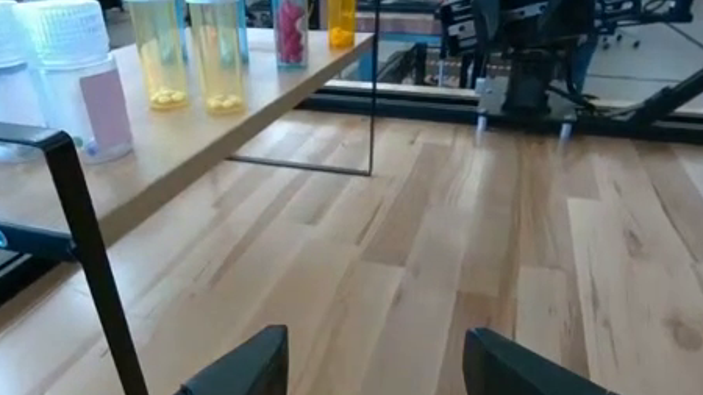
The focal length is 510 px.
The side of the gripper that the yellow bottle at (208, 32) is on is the left.
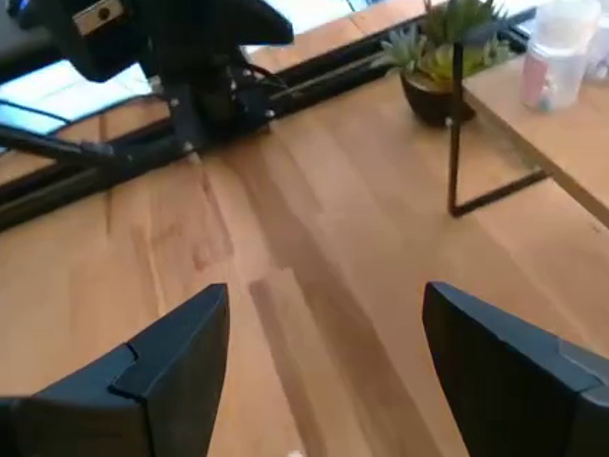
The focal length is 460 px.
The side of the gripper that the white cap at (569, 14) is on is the right.
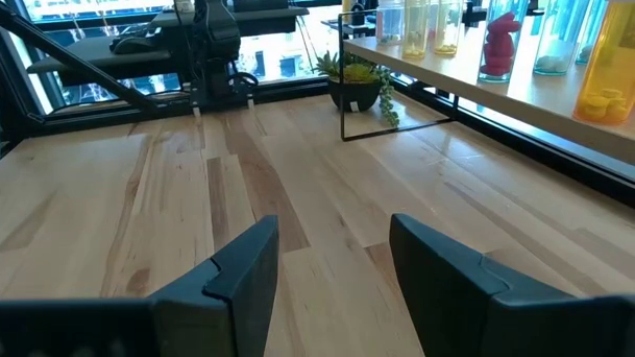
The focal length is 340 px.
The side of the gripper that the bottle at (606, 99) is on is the right.
